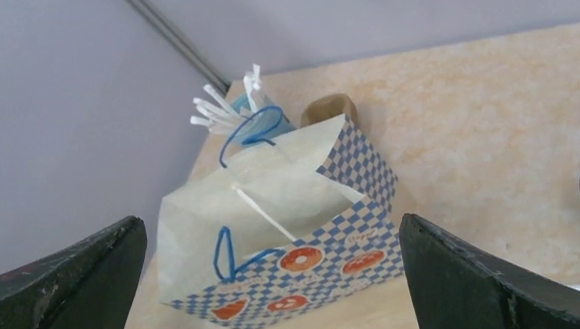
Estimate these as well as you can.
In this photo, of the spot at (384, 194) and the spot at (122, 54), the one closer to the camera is the spot at (384, 194).
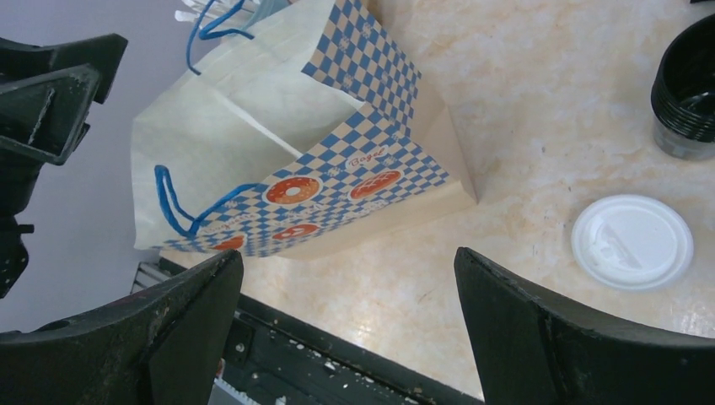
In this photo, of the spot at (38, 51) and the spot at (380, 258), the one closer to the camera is the spot at (38, 51).
